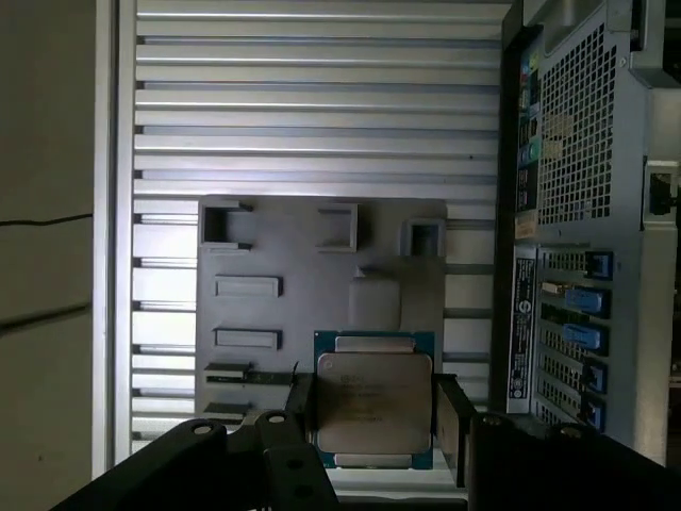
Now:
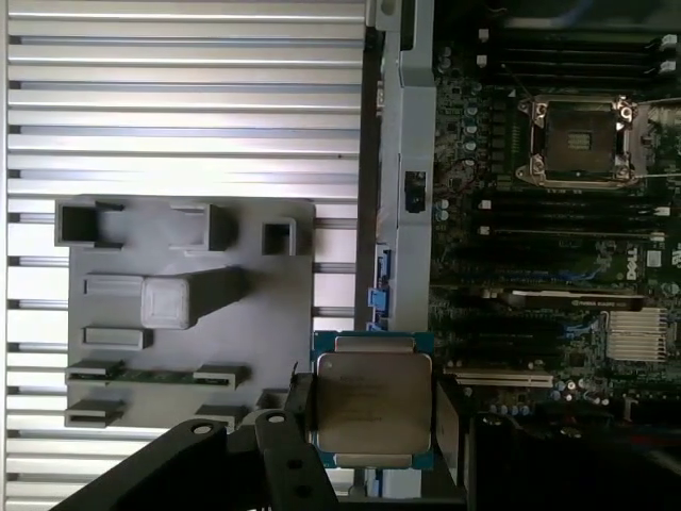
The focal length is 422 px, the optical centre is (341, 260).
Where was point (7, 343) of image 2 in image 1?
[131, 344]
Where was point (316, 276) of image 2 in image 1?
[447, 277]
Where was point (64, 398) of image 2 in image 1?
[190, 401]
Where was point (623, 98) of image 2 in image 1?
out of view
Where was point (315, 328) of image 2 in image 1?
[446, 329]
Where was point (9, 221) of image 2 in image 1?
[134, 222]
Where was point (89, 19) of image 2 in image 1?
[218, 18]
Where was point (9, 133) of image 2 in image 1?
[135, 134]
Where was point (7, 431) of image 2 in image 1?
[132, 433]
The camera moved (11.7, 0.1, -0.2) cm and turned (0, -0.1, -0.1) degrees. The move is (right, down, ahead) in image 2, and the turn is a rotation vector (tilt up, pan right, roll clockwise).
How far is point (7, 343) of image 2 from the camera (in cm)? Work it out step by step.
Match in image 1: (131, 344)
Lens distortion: small
With the camera's turn undone = (131, 344) rotated by (0, 0.1, 0.1) degrees = (132, 344)
Shift in x = 132 − 7 = 125 px
Pixels from centre = 132 − 341 = -209 px
Depth = (focal length × move right − pixels from centre × move ahead) ÷ shift = (422 × 11.7 − (-209) × (-0.2)) ÷ 125 = (4937.4 − 41.8) ÷ 125 = 4895.6 ÷ 125 = 39.2 cm
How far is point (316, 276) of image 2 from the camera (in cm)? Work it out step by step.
Match in image 1: (447, 277)
Lens distortion: small
With the camera's turn undone = (447, 277) rotated by (0, 0.1, 0.1) degrees = (448, 277)
Shift in x = 448 − 316 = 132 px
Pixels from centre = 448 − 341 = 107 px
Depth = (focal length × move right − pixels from centre × move ahead) ÷ shift = (422 × 11.7 − 107 × (-0.2)) ÷ 132 = (4937.4 − (-21.4)) ÷ 132 = 4958.8 ÷ 132 = 37.6 cm
